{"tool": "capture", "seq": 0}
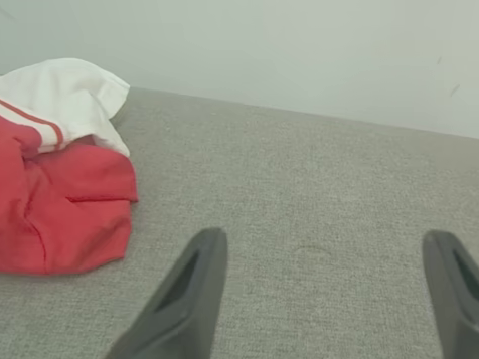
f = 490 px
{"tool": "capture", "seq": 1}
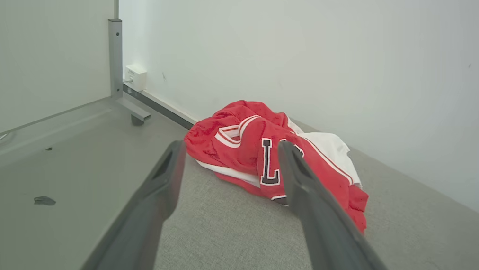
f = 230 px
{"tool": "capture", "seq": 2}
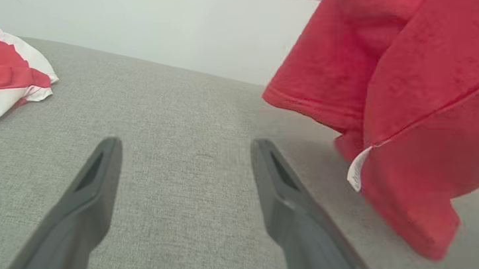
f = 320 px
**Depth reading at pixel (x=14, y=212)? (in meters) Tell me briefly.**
The camera sees pixel (x=14, y=212) at a depth of 0.194 m.

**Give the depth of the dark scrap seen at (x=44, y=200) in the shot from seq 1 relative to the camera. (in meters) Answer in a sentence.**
From the lens, the dark scrap seen at (x=44, y=200) in the shot from seq 1 is about 0.580 m away.

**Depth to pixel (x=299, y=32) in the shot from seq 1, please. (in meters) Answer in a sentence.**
The distance from the camera to pixel (x=299, y=32) in the shot from seq 1 is 0.669 m.

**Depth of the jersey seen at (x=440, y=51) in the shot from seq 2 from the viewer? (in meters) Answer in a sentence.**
The depth at the jersey seen at (x=440, y=51) in the shot from seq 2 is 0.224 m.

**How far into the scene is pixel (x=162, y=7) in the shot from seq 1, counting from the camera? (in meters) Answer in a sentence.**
Measured from the camera, pixel (x=162, y=7) in the shot from seq 1 is 0.814 m away.

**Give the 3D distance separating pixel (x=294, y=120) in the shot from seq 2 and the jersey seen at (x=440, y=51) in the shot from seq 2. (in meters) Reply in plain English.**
Straight-line distance, pixel (x=294, y=120) in the shot from seq 2 to the jersey seen at (x=440, y=51) in the shot from seq 2: 0.208 m.

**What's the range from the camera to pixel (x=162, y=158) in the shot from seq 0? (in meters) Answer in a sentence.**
Measured from the camera, pixel (x=162, y=158) in the shot from seq 0 is 0.363 m away.

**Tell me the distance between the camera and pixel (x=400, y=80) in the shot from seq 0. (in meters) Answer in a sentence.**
From where the picture was taken, pixel (x=400, y=80) in the shot from seq 0 is about 0.653 m away.

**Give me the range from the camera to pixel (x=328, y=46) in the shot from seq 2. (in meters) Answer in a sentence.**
Pixel (x=328, y=46) in the shot from seq 2 sits 0.276 m from the camera.

